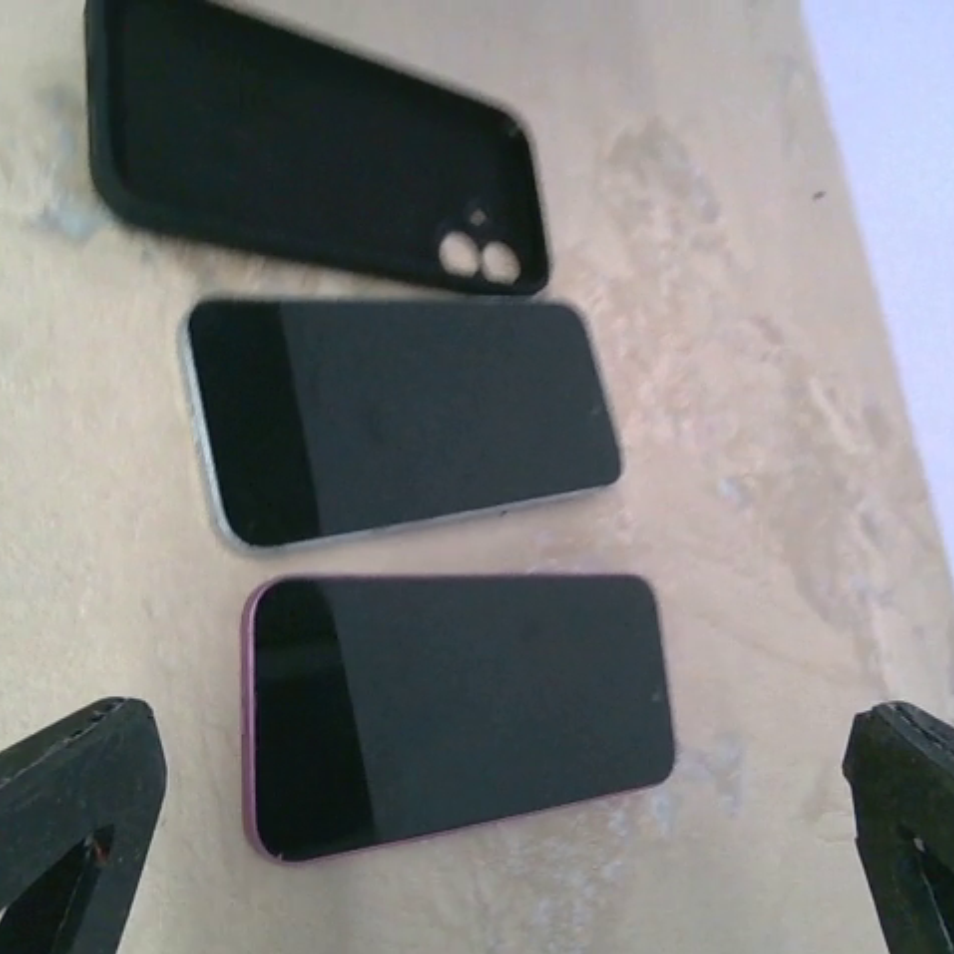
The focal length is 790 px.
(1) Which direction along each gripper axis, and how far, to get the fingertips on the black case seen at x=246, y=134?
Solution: Left 7.6 cm, then up 6.1 cm, then forward 17.6 cm.
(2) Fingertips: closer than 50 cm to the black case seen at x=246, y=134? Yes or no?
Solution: Yes.
